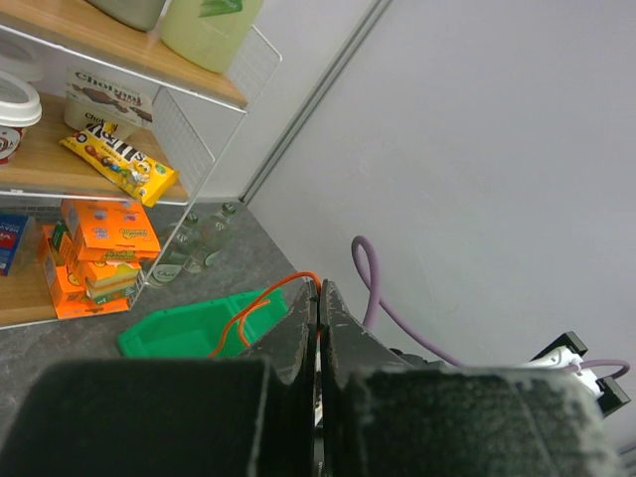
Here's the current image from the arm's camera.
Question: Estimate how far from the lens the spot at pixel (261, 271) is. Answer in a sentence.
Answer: In this image, the depth of the spot at pixel (261, 271) is roughly 95 centimetres.

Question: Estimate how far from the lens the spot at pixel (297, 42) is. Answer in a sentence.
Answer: In this image, the depth of the spot at pixel (297, 42) is roughly 85 centimetres.

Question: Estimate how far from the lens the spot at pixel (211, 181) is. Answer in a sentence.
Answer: In this image, the depth of the spot at pixel (211, 181) is roughly 102 centimetres.

